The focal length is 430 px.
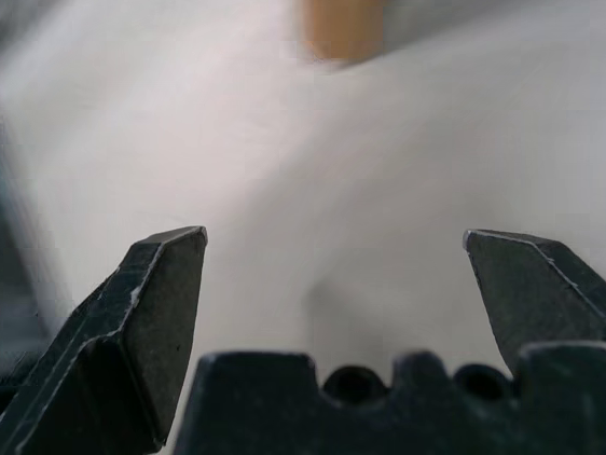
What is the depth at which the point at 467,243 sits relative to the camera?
105mm

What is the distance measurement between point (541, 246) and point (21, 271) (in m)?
0.199

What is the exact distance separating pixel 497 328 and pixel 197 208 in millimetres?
112

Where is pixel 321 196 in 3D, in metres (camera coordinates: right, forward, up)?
(0.006, 0.142, 0.010)

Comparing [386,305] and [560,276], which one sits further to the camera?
[386,305]

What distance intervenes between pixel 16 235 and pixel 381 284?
17.6cm

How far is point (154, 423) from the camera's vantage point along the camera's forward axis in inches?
2.60

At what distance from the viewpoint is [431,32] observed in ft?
0.517

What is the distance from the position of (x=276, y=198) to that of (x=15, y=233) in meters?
0.137

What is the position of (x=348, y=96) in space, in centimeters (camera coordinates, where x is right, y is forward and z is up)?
(1.7, 16.0, 4.9)

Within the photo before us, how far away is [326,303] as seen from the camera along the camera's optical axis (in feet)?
0.395

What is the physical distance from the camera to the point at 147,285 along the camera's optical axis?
6.7 centimetres

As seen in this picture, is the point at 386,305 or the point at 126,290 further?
the point at 386,305

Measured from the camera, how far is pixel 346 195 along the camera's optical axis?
0.452 ft

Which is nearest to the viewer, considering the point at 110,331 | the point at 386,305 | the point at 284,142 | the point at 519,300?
the point at 110,331

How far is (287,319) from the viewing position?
0.399ft

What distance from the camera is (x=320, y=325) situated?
11.8 centimetres

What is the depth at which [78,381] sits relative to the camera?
0.179 ft

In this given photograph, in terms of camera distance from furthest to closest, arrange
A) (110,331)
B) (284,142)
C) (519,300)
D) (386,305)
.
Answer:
1. (284,142)
2. (386,305)
3. (519,300)
4. (110,331)

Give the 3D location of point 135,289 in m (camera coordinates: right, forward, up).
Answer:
(-0.026, 0.066, -0.010)

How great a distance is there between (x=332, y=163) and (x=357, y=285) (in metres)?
0.048

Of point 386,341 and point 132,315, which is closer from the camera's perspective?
point 132,315
